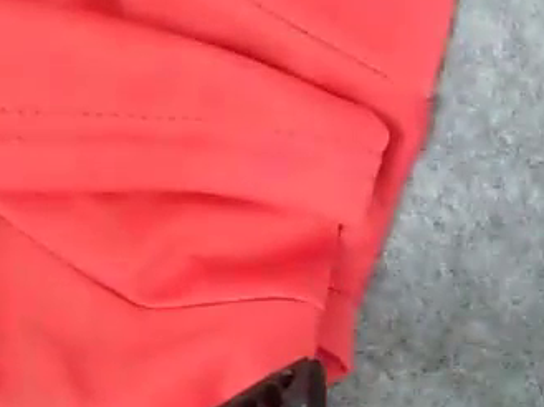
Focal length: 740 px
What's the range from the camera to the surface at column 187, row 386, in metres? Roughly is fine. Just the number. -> 0.15
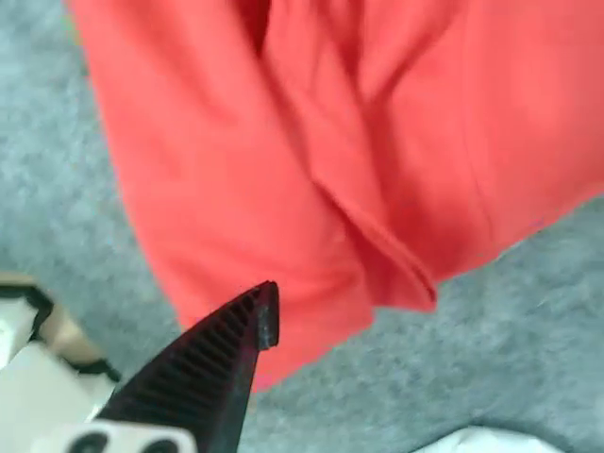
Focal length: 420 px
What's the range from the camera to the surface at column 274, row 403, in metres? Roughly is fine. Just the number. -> 0.23
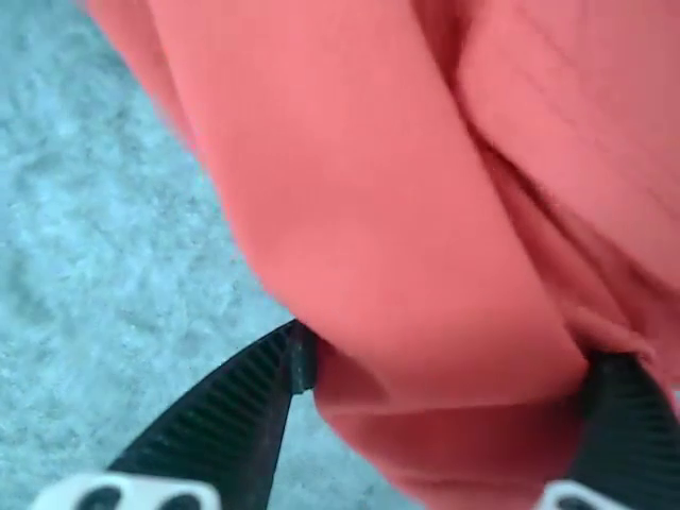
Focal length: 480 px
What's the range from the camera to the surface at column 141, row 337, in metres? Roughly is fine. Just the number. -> 0.14
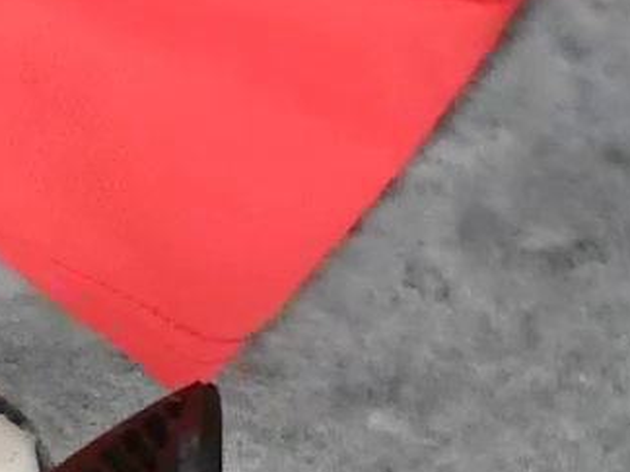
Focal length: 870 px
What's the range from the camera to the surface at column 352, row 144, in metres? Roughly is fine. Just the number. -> 0.15
